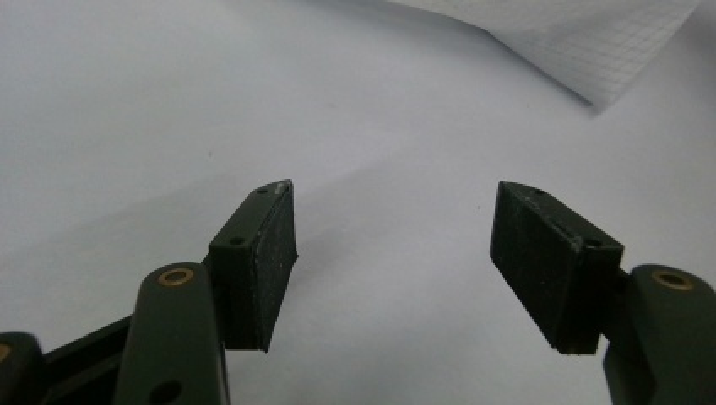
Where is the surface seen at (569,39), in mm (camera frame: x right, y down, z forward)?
(130, -100, 224)

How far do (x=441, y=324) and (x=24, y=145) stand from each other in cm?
16.2

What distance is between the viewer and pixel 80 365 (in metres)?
0.061

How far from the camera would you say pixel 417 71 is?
7.44 inches

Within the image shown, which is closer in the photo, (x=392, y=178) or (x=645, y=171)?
(x=392, y=178)

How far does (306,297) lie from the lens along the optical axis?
13.1 centimetres

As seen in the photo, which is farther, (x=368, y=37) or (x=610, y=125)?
(x=610, y=125)

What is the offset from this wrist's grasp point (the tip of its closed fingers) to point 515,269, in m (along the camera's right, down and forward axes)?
(0.030, 0.015, -0.019)

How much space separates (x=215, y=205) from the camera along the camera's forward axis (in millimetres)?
136

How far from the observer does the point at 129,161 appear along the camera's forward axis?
0.133m

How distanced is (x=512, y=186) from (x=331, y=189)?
74 millimetres

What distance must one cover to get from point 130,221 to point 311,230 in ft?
0.205

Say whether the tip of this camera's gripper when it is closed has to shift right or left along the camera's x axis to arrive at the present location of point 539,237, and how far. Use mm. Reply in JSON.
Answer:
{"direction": "right", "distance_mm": 31}

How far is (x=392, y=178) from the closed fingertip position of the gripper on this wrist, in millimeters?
51

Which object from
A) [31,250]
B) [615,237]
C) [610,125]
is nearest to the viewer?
[31,250]

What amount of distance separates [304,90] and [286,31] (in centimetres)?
3.5

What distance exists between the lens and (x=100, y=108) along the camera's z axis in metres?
0.138

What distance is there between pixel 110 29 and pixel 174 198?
0.082 m

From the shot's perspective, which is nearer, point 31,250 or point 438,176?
point 31,250

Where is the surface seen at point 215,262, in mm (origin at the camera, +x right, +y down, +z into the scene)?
(-28, 12, 71)

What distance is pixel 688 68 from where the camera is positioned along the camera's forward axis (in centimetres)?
26.1

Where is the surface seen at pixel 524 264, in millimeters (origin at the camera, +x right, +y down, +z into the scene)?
(40, 15, 89)

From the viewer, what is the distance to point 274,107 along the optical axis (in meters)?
0.159

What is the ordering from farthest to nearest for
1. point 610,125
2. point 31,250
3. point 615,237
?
1. point 610,125
2. point 615,237
3. point 31,250

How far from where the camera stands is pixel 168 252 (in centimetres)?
12.5

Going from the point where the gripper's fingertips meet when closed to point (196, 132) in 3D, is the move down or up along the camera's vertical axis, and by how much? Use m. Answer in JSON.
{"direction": "up", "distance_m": 0.030}
